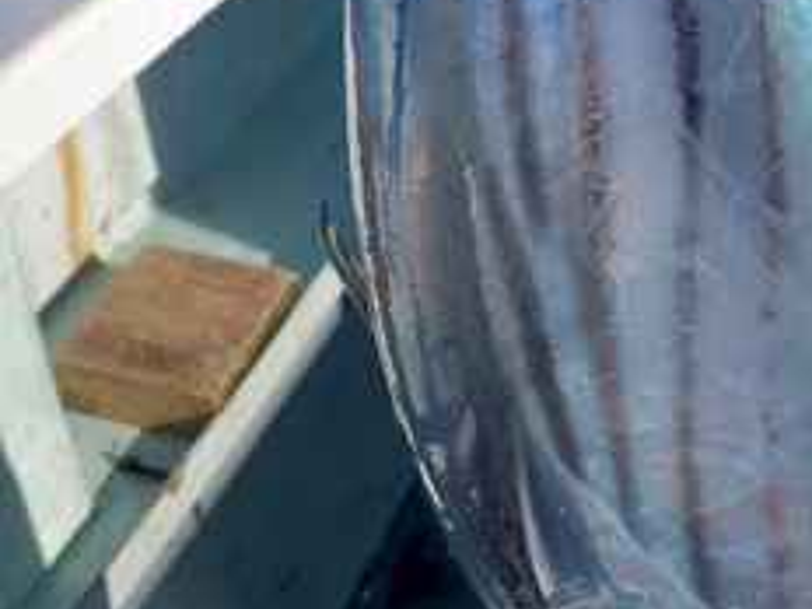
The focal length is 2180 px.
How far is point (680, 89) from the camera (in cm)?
69.7
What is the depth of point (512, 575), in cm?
76.2
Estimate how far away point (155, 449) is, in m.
1.137
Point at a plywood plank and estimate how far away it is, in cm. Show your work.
Pixel: (173, 337)
Edge pixels: (64, 397), (292, 274)
Span in pixels = sqrt((292 - 64)**2 + (397 - 274)**2) = 259 px
Real span ~ 14.0 cm
Depth = focal length * real span / span in pixels = 2180 * 14.0 / 259 = 117.8 cm
